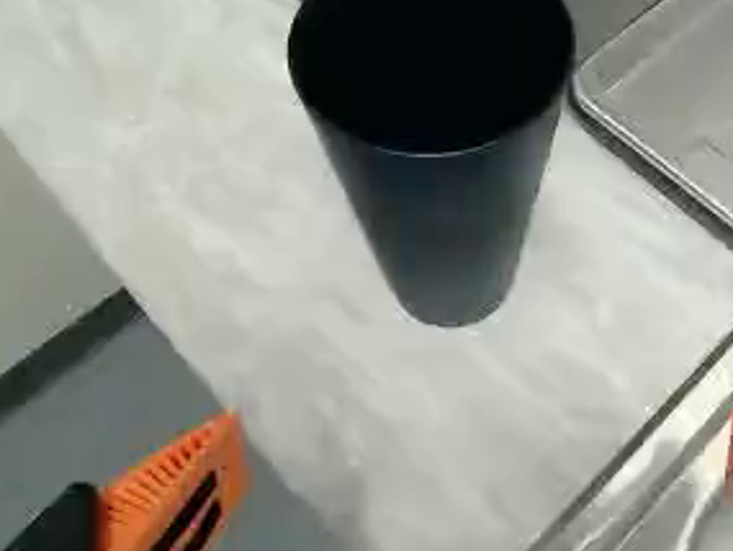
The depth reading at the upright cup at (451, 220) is 8 inches.
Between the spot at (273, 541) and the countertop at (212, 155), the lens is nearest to the countertop at (212, 155).
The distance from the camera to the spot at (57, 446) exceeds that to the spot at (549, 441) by 36 inches.
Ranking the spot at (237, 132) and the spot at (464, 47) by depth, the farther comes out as the spot at (237, 132).
